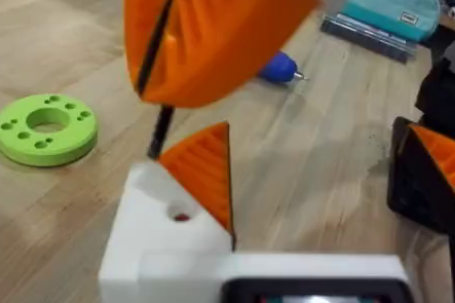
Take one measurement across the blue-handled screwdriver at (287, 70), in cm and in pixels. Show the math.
Real size ≈ 4.0 cm
Edges: (276, 82), (295, 62)
Apparent size = sqrt((295 - 276)^2 + (82 - 62)^2) = 28 px
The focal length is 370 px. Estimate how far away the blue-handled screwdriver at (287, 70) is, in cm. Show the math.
Distance from the camera = focal length * real size / apparent size = 370 * 4.0 / 28 = 52.9 cm
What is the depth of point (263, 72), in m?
0.55
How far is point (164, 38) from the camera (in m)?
0.11
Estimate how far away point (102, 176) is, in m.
0.35
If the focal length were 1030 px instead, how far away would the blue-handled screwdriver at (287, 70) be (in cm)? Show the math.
Distance from the camera = focal length * real size / apparent size = 1030 * 4.0 / 28 = 147.1 cm
